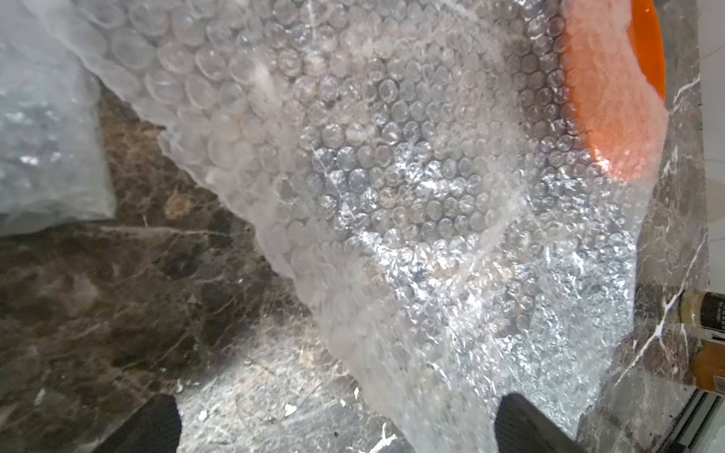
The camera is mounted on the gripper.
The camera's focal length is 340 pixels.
Question: Which is closer to the camera if you compare the spot at pixel [615, 4] and the spot at pixel [191, 17]?
Answer: the spot at pixel [191, 17]

Question: is the spot at pixel [610, 55] nearer to camera compared to the spot at pixel [681, 1]
True or false?
Answer: true

Question: Distance, the spot at pixel [681, 1] to the spot at pixel [615, 4]? Report lengths in metres.
Answer: About 0.232 metres apart.

